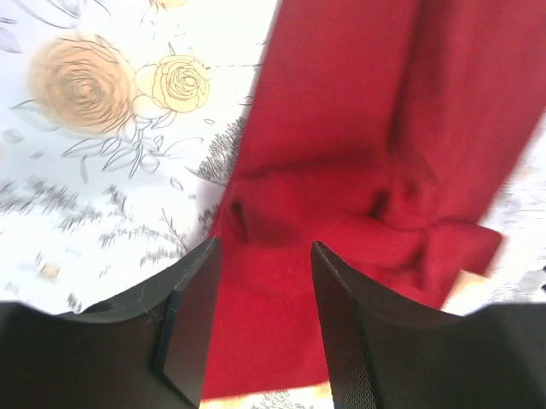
The spot at pixel [172, 123] or the spot at pixel [149, 323], which one's closer? spot at pixel [149, 323]
The spot at pixel [184, 103] and the spot at pixel [355, 369]: distance (metres)? Leave out the unit. 0.136
What is the distance between the camera and the spot at pixel [345, 353] (metres)? Leave out the unit. 0.084
How far is the spot at pixel [38, 204] from me, looking through this camera (metres)? Leave out the unit. 0.154
Is the distance from the camera to the spot at pixel [355, 369] greater than the distance to the spot at pixel [184, 103]? Reply YES or NO. NO
Please estimate how far the spot at pixel [172, 123] lies from the spot at pixel [149, 323]. [metres] Leave out the unit. 0.120
I want to know how far the spot at pixel [204, 35] is from the camera. [metres] Leave out the unit. 0.151
